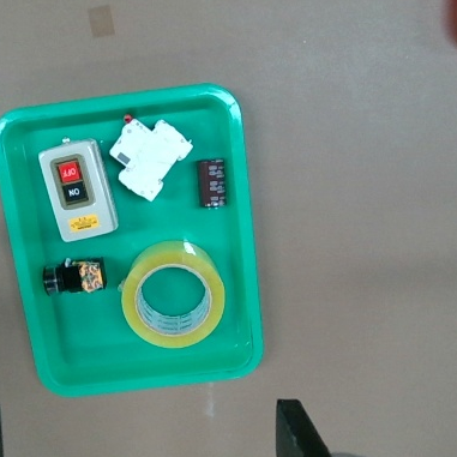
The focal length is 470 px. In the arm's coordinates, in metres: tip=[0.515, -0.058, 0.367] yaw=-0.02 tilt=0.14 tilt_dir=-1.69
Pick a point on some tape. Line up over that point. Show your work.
Tape: pixel (173, 331)
Going straight down, the gripper lands at: (165, 213)
Offset right in the picture ≈ 0.005 m
Offset up in the picture ≈ -0.125 m
Picture right, in the arm's axes = (cos(yaw), sin(yaw)) = (cos(-0.02), sin(-0.02)) = (1.000, -0.020)
Picture up, in the arm's axes = (-sin(yaw), cos(yaw)) = (0.020, 1.000)
Move = offset right × picture right + offset up × picture up = 0.005 × (1.000, -0.020) + (-0.125) × (0.020, 1.000) = (0.003, -0.125) m
Target = tip + move = (0.515, -0.058) + (0.003, -0.125) = (0.518, -0.183) m
Length of the move = √(0.003² + (-0.125)²) = 0.125 m
Lined up already (within 0.02 m)? 0.125 ≥ 0.02, so no
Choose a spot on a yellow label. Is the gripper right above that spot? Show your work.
Yellow label: pixel (88, 222)
Going straight down, the gripper lands at: (165, 213)
Offset right in the picture ≈ -0.079 m
Offset up in the picture ≈ 0.002 m
Picture right, in the arm's axes = (cos(yaw), sin(yaw)) = (cos(-0.02), sin(-0.02)) = (1.000, -0.020)
Picture up, in the arm's axes = (-sin(yaw), cos(yaw)) = (0.020, 1.000)
Move = offset right × picture right + offset up × picture up = -0.079 × (1.000, -0.020) + 0.002 × (0.020, 1.000) = (-0.079, 0.004) m
Target = tip + move = (0.515, -0.058) + (-0.079, 0.004) = (0.436, -0.054) m
Length of the move = √((-0.079)² + 0.004²) = 0.079 m
Lined up (within 0.02 m)? 0.079 ≥ 0.02, so no
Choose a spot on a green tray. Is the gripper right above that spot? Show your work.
Green tray: pixel (88, 352)
Going straight down, the gripper lands at: (165, 213)
Offset right in the picture ≈ -0.099 m
Offset up in the picture ≈ -0.168 m
Picture right, in the arm's axes = (cos(yaw), sin(yaw)) = (cos(-0.02), sin(-0.02)) = (1.000, -0.020)
Picture up, in the arm's axes = (-sin(yaw), cos(yaw)) = (0.020, 1.000)
Move = offset right × picture right + offset up × picture up = -0.099 × (1.000, -0.020) + (-0.168) × (0.020, 1.000) = (-0.102, -0.166) m
Target = tip + move = (0.515, -0.058) + (-0.102, -0.166) = (0.413, -0.224) m
Length of the move = √((-0.102)² + (-0.166)²) = 0.195 m
Lined up (within 0.02 m)? 0.195 ≥ 0.02, so no
